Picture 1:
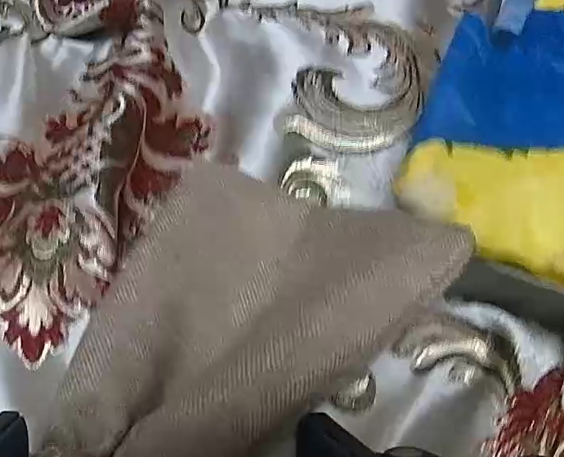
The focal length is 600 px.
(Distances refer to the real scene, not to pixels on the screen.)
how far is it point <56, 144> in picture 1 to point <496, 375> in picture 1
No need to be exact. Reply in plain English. It comes to 21 centimetres.
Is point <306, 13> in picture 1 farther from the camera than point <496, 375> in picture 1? yes
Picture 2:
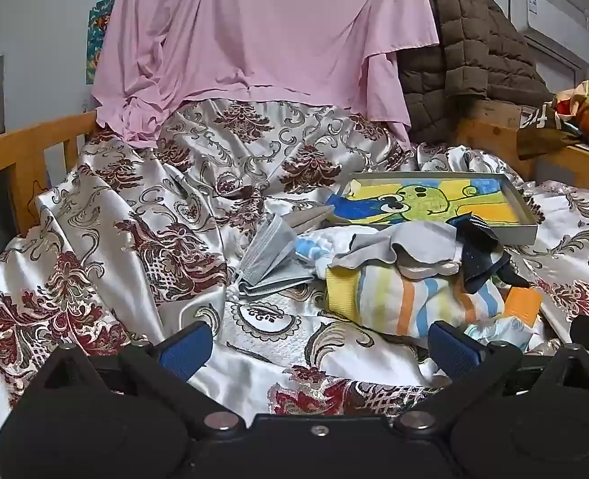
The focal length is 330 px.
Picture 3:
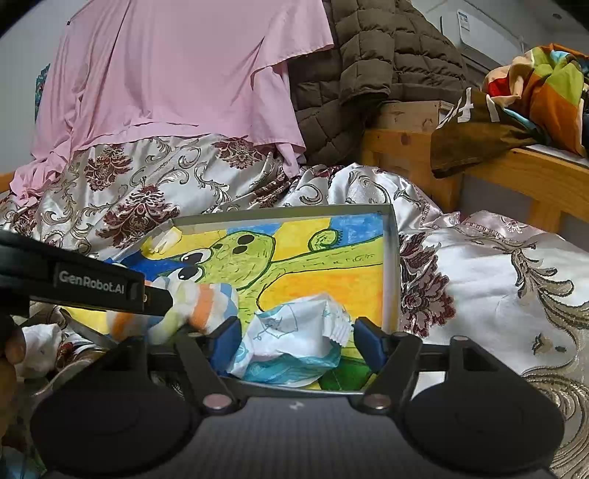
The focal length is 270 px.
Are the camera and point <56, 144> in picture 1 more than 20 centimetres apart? yes
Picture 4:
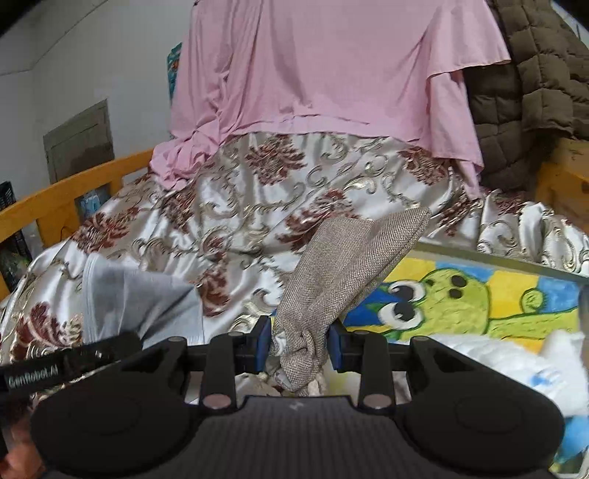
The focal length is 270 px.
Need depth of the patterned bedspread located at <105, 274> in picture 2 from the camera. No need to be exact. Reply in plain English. 28 centimetres, roughly.
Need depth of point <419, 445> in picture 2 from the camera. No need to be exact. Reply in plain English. Depth: 5 centimetres.
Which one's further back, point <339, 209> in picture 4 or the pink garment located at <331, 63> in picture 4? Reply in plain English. The pink garment located at <331, 63> in picture 4 sits farther back.
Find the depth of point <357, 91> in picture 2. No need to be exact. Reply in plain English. Maybe 110 centimetres.
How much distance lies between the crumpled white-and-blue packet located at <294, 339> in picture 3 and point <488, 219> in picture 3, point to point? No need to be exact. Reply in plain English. Around 27 centimetres, point to point.
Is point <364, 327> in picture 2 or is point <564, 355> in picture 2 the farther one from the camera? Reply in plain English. The farther one is point <364, 327> in picture 2.
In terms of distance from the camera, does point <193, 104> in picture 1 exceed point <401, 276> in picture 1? yes
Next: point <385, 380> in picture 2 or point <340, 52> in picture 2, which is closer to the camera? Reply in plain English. point <385, 380> in picture 2
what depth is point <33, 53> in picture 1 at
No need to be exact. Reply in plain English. The camera is 31 centimetres from point <33, 53> in picture 1.
